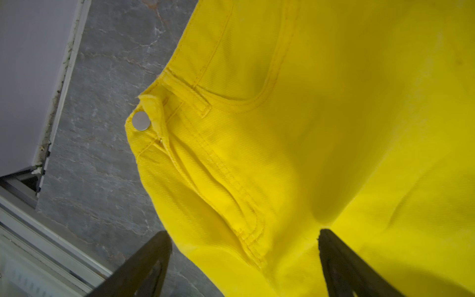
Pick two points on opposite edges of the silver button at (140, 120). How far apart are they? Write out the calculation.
Physical size: about 1.6 cm
Opposite edges: (136, 112), (145, 129)
Size in pixels = sqrt((145 - 136)^2 + (129 - 112)^2) = 19 px
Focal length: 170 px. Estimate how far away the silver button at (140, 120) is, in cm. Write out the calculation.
Distance from the camera = focal length * physical size / size in pixels = 170 * 1.6 / 19 = 14.3 cm
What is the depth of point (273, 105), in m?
0.144
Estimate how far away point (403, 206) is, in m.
0.130
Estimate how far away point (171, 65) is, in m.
0.153
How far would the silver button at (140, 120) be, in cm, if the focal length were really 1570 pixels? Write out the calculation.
Distance from the camera = focal length * physical size / size in pixels = 1570 * 1.6 / 19 = 132.2 cm
